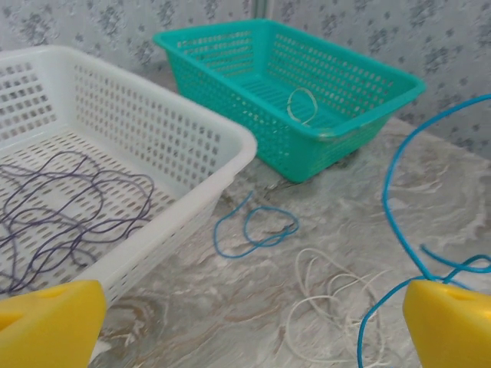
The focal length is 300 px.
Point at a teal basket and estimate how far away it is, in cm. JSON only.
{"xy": [241, 68], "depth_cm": 60.2}
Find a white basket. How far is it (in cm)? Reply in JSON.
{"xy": [65, 100], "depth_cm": 41.5}
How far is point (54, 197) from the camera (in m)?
0.331
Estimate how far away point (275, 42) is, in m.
0.589
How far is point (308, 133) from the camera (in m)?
0.296
